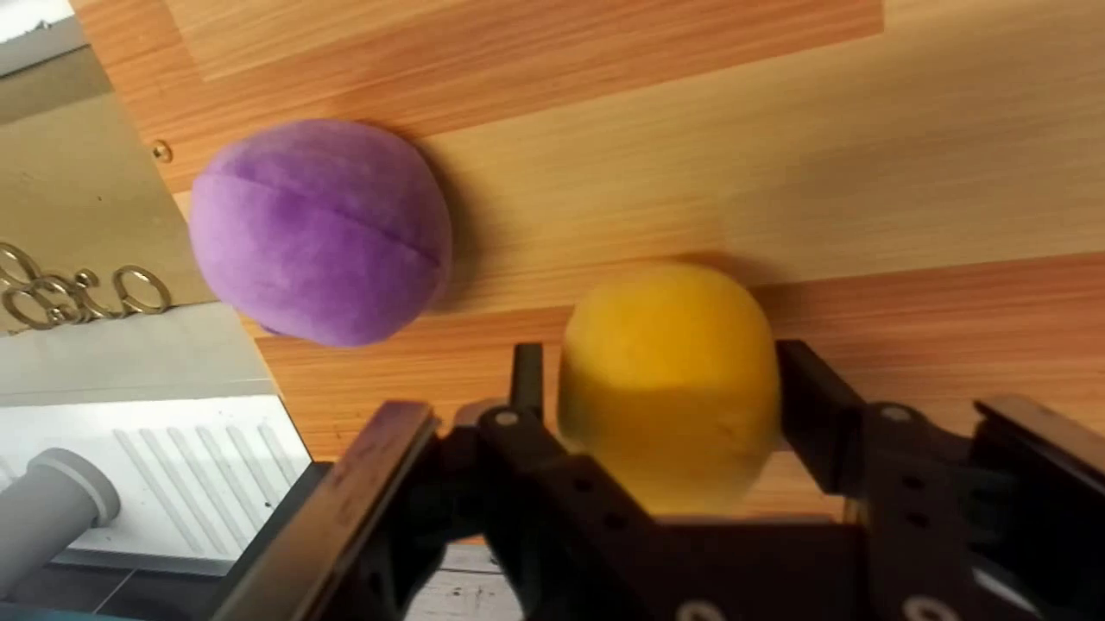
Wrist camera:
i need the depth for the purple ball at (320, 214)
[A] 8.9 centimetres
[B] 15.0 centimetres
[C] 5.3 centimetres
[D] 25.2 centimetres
B
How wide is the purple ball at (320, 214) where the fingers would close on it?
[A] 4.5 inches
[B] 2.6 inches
B
